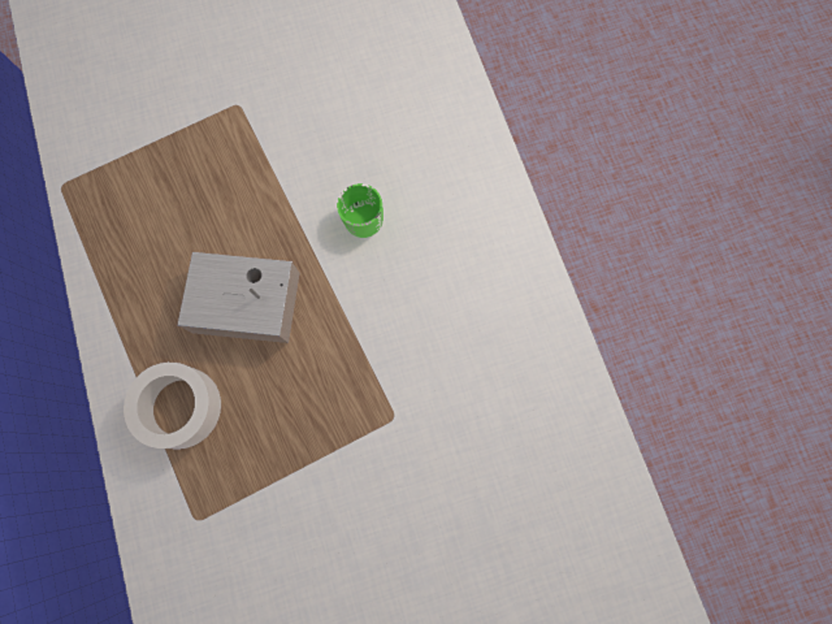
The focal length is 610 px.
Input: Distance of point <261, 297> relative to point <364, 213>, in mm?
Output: 194
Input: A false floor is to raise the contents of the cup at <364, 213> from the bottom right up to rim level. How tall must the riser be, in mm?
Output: 46
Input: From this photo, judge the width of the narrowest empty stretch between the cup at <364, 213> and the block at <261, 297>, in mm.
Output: 90
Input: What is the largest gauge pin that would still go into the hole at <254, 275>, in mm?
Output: 21
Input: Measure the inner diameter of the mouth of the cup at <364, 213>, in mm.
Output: 57
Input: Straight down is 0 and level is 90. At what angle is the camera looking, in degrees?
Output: 14
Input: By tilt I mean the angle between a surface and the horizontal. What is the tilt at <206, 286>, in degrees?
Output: 0
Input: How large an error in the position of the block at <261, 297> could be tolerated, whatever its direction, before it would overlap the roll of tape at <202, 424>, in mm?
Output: 49
